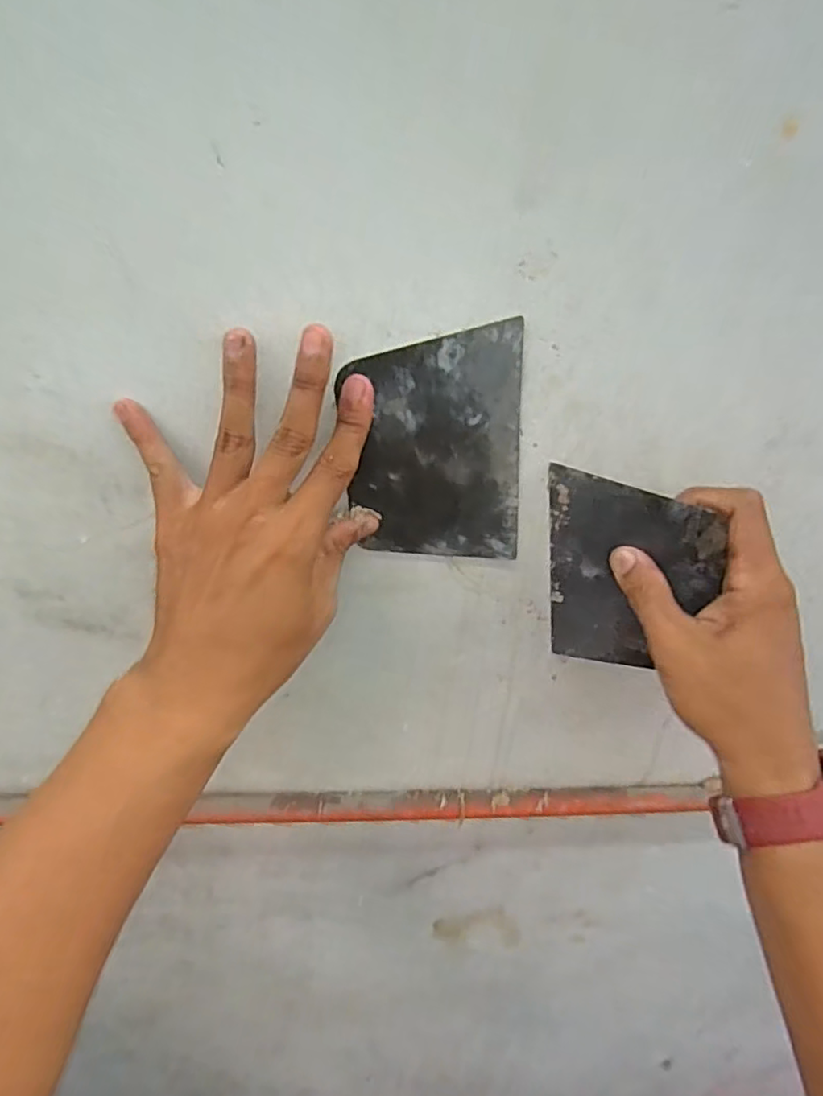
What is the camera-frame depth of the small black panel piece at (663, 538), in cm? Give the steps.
Edge pixels: (636, 488), (636, 668)
Real span across the view ≈ 10.8 cm
Span in pixels = 668 − 488 = 180 px
Focal length ≈ 630 px
Distance from the camera = focal length × real span / span in pixels = 630 × 10.8 / 180 = 37.8 cm
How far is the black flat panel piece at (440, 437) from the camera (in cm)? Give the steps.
Edge pixels: (444, 335), (444, 557)
Real span across the view ≈ 12.5 cm
Span in pixels = 557 − 335 = 222 px
Distance from the camera = focal length × real span / span in pixels = 630 × 12.5 / 222 = 35.5 cm
